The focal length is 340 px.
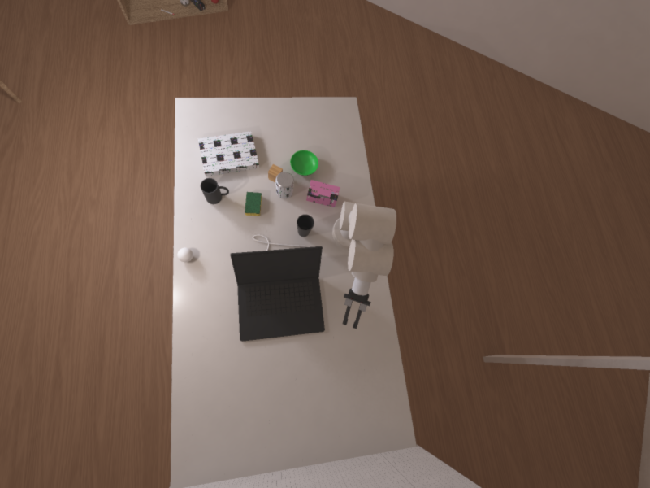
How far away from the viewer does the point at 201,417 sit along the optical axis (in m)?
1.188

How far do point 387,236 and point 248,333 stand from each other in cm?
66.1

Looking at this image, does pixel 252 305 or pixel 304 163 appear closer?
pixel 252 305

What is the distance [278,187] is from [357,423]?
3.141 feet

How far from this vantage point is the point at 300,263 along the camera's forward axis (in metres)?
1.279

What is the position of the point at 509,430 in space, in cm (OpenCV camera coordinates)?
(108.6, 109.5, 198.9)

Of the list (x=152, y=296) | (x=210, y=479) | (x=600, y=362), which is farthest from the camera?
(x=152, y=296)

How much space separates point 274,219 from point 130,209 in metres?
1.191

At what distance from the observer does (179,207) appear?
1.408m

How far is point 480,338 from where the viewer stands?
2134 mm

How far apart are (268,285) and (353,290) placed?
1.325ft

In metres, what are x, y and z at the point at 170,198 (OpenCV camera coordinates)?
(-0.984, -0.287, 2.152)

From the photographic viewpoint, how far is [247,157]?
4.857ft

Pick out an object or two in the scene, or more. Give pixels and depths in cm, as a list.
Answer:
- laptop (279, 292): 134.1 cm
- ball (185, 254): 129.8 cm
- box (228, 154): 147.4 cm

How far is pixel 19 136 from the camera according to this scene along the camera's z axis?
7.053ft

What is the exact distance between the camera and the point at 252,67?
8.343 ft

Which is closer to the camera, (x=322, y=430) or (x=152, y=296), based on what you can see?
(x=322, y=430)

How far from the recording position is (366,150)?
8.033ft
